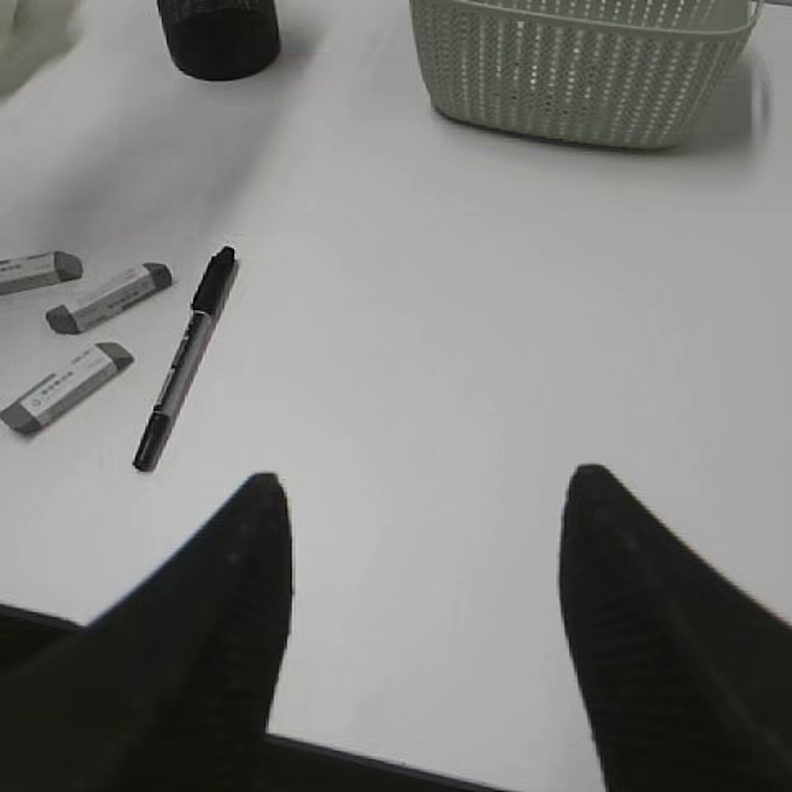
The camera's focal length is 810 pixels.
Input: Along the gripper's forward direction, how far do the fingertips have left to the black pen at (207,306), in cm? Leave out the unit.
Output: 30.2
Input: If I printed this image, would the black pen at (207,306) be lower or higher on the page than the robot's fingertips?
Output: higher
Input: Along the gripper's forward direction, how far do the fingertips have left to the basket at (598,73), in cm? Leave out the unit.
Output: 39.2
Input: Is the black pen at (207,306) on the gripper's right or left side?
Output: left
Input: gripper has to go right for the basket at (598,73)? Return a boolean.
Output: true
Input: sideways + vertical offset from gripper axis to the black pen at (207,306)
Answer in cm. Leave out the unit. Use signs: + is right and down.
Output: [-11.1, 7.3]
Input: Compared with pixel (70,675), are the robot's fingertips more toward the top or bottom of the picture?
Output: top
